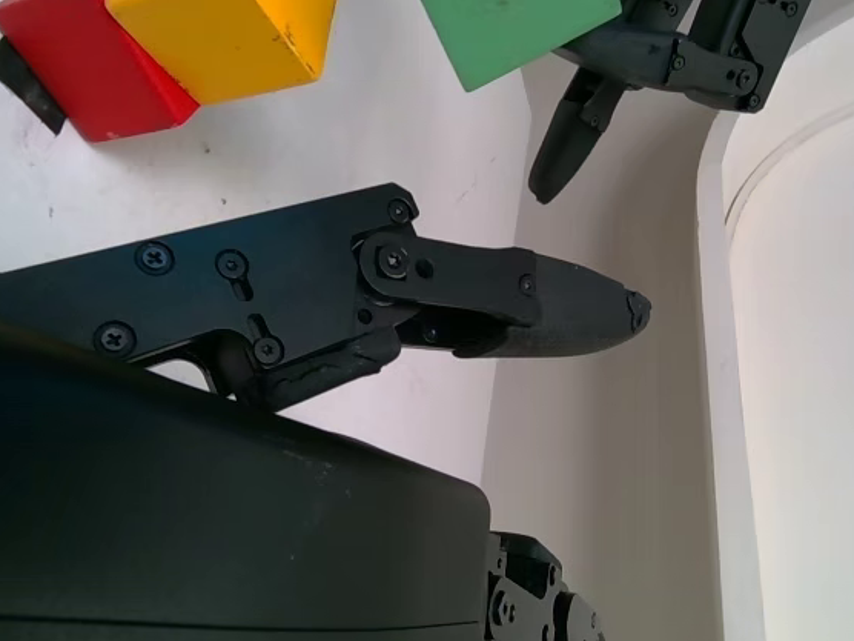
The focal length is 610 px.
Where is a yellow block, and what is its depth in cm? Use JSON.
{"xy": [232, 31], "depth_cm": 18.0}
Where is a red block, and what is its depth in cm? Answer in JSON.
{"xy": [112, 91], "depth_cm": 20.7}
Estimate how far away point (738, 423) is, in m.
0.692
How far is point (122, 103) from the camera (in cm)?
21.0
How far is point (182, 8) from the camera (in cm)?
17.5
